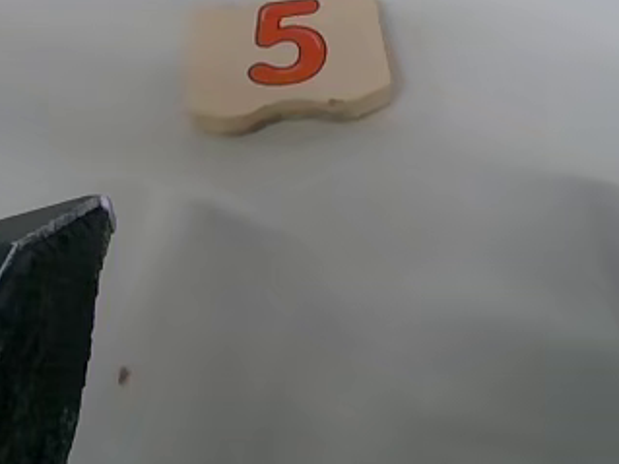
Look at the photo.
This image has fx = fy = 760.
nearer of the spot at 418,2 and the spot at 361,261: The spot at 361,261.
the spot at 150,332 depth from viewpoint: 0.106 meters.
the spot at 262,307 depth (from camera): 0.107 meters.
